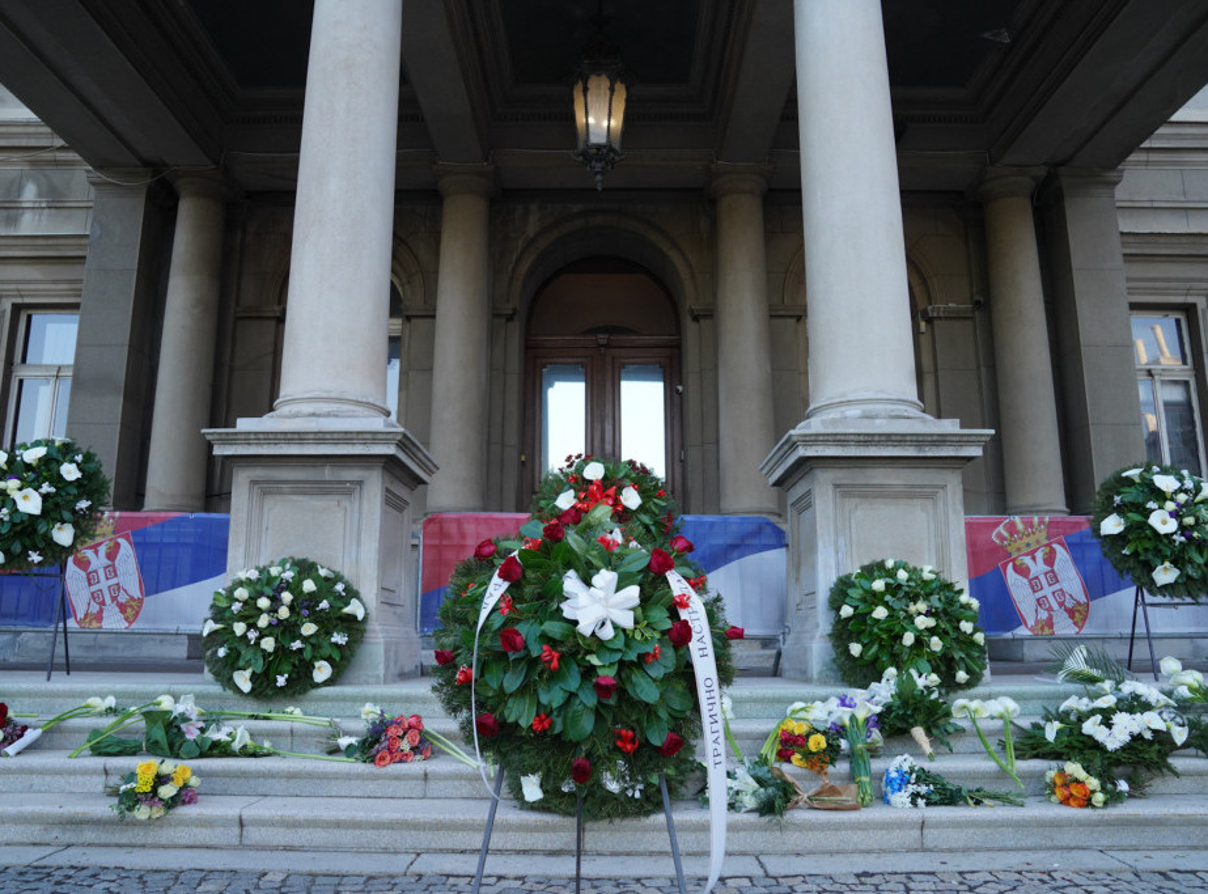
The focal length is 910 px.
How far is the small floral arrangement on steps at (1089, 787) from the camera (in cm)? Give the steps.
Edges: (1045, 776), (1126, 796)
Physical size ≈ 39.3 cm
Size in the image = √((1126 - 1045)² + (796 - 776)²) = 83 px
Distance from the camera = focal length × physical size / size in the image = 910 × 39.3 / 83 = 430.9 cm
